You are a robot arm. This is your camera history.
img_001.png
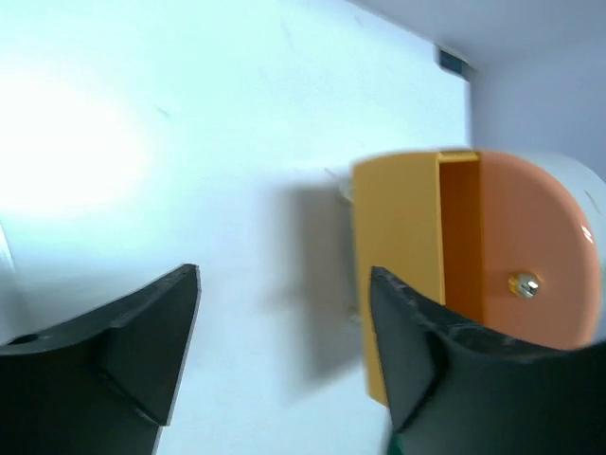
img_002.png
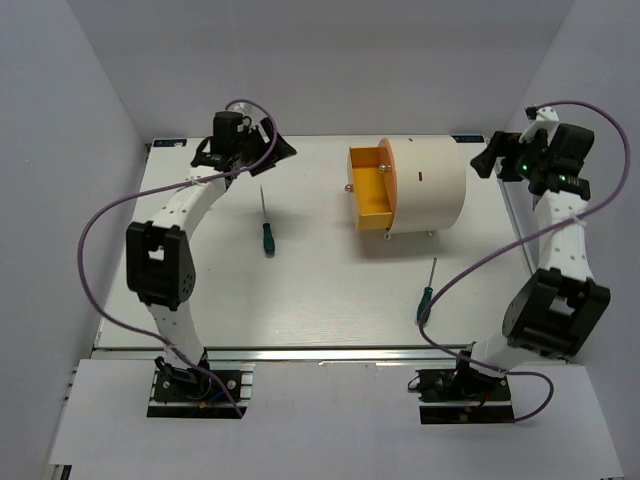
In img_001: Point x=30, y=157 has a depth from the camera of 9.9in.
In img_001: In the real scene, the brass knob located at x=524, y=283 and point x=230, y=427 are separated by 11.6in, point to point.
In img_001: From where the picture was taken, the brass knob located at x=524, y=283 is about 11.5in away.
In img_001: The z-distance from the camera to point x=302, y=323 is 16.5in.
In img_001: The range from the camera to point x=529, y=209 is 11.6in.
